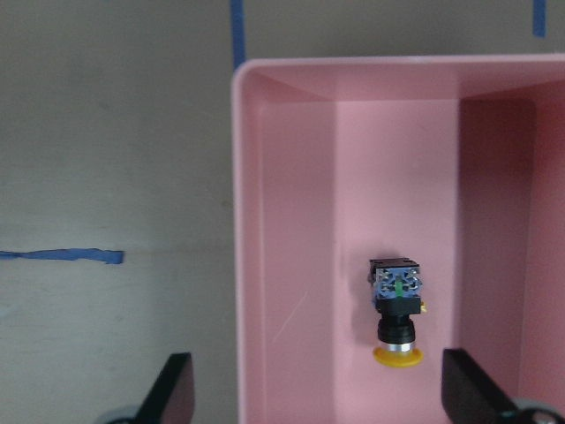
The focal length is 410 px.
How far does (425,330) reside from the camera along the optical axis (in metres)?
0.351

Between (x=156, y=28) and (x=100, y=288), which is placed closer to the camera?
(x=156, y=28)

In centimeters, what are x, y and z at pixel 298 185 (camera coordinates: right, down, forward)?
(0.9, -1.9, 33.4)

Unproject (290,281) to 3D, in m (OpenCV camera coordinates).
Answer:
(0.002, 0.060, 0.342)

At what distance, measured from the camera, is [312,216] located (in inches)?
13.26

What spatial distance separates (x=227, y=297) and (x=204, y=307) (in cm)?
2.2

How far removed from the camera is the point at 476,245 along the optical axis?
0.343m

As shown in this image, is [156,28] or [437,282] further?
[437,282]

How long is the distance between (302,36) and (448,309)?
25.7 centimetres

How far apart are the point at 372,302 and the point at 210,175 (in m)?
0.172

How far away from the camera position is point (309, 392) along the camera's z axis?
1.156 feet

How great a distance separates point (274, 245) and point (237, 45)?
0.531ft

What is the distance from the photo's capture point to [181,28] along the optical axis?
31.7cm

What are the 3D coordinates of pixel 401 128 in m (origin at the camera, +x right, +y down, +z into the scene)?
(0.092, -0.065, 0.331)

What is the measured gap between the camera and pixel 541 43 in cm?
32.4

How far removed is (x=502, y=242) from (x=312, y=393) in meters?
0.207

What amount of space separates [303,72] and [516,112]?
197 mm

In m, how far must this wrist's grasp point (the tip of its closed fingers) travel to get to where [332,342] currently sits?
0.198

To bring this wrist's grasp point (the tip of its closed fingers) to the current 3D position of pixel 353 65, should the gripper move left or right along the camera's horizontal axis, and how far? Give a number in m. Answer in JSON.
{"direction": "right", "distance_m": 0.026}

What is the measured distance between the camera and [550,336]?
325mm

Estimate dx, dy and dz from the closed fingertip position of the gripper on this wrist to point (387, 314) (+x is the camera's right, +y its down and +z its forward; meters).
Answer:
(0.067, 0.023, 0.160)

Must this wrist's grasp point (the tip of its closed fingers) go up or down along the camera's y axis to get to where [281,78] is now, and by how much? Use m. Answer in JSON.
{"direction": "up", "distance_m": 0.143}

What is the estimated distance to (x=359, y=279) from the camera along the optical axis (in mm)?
344

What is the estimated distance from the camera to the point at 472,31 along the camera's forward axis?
32.1cm

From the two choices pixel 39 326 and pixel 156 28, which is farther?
pixel 39 326
